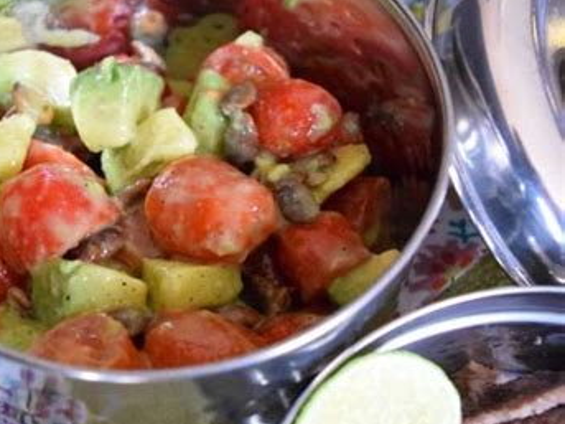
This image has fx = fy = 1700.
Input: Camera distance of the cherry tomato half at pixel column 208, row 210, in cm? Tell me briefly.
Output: Around 36.3 cm.
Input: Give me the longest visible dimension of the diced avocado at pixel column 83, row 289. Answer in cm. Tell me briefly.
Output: I make the diced avocado at pixel column 83, row 289 about 2.4 cm.
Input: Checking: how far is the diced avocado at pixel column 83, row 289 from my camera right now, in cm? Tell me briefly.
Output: Roughly 35.9 cm.
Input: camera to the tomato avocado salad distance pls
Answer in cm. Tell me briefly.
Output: About 38.9 cm.
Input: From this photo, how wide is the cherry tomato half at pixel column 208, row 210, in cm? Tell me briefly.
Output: About 2.9 cm.
